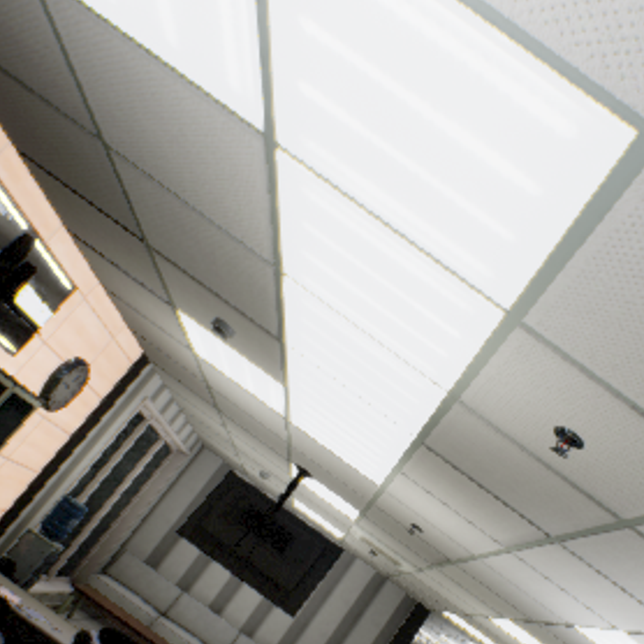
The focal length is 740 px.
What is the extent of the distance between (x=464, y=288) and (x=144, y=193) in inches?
79.9

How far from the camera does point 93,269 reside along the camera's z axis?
6.42m

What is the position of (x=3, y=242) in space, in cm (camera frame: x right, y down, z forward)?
(-203, -45, 527)

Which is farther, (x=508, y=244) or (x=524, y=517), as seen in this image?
(x=524, y=517)

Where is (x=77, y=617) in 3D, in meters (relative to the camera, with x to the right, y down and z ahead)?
(-3.65, 4.50, 11.01)

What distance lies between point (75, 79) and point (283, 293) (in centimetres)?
122

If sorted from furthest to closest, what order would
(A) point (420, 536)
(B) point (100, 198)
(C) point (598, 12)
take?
(A) point (420, 536) > (B) point (100, 198) > (C) point (598, 12)

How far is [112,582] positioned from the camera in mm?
11752

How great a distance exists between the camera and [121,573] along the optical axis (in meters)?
12.2

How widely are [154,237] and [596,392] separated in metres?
2.85

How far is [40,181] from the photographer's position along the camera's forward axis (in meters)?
5.17

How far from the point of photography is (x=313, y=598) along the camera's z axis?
40.5 ft

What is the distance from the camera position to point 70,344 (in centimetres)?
697

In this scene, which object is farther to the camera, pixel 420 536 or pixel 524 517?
pixel 420 536

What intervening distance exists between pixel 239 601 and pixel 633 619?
29.9 ft

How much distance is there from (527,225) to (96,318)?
570 centimetres

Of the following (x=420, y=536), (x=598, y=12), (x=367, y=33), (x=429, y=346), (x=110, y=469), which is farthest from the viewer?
(x=110, y=469)

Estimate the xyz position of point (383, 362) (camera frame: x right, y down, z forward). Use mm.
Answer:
(315, 219, 3634)

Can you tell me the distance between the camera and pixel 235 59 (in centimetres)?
240

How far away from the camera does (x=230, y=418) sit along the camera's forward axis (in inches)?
332

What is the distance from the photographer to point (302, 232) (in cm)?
306

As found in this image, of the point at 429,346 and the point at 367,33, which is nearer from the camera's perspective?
the point at 367,33

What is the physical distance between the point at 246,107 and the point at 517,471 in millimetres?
2130
